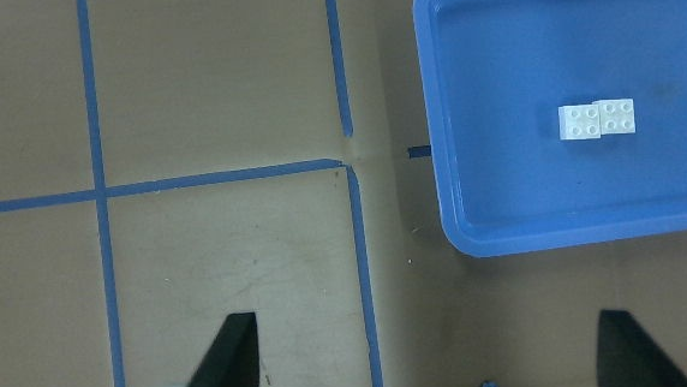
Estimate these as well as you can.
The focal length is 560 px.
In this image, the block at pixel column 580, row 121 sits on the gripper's right.
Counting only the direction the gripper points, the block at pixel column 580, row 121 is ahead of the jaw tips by 0.360 m.
